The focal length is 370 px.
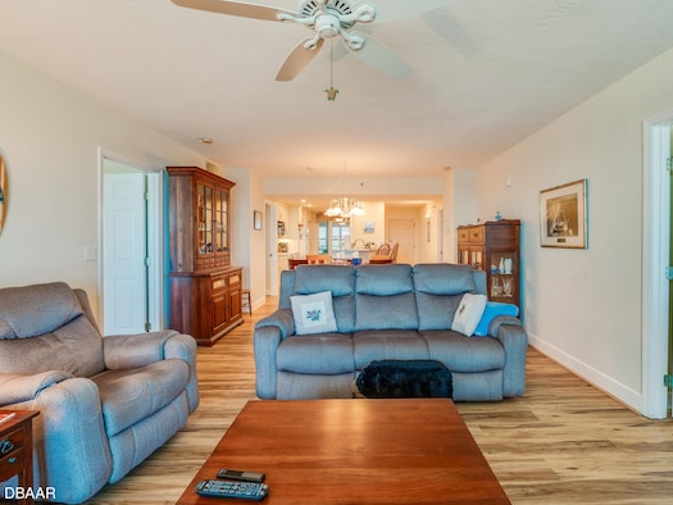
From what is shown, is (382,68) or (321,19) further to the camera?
(382,68)

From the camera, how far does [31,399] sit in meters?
1.81

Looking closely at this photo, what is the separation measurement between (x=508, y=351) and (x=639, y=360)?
3.13 feet

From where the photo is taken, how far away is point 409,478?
4.30 ft

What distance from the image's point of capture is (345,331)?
333 cm

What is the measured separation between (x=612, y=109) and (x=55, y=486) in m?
4.36

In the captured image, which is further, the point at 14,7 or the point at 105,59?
the point at 105,59

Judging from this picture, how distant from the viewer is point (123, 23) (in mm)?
2266

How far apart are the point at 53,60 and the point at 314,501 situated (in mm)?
3305

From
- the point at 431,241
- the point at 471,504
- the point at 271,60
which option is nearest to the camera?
the point at 471,504

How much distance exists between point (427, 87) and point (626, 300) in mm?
2341

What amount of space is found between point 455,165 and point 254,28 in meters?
4.60

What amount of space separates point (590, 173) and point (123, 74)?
4006 millimetres

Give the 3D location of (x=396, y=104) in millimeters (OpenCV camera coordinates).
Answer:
(569, -1378, 3398)

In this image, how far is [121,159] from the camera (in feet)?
12.9

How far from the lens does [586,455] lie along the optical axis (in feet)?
7.03

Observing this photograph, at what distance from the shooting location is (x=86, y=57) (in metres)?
2.70

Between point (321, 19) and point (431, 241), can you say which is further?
point (431, 241)

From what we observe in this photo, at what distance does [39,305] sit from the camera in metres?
2.38

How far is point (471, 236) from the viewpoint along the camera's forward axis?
17.5 ft

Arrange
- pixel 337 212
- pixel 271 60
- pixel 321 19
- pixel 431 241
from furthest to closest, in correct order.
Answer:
pixel 431 241, pixel 337 212, pixel 271 60, pixel 321 19

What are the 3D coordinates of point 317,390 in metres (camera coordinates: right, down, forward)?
(-0.14, 1.04, 2.87)

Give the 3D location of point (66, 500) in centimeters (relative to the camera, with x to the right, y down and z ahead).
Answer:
(-123, 114, 183)
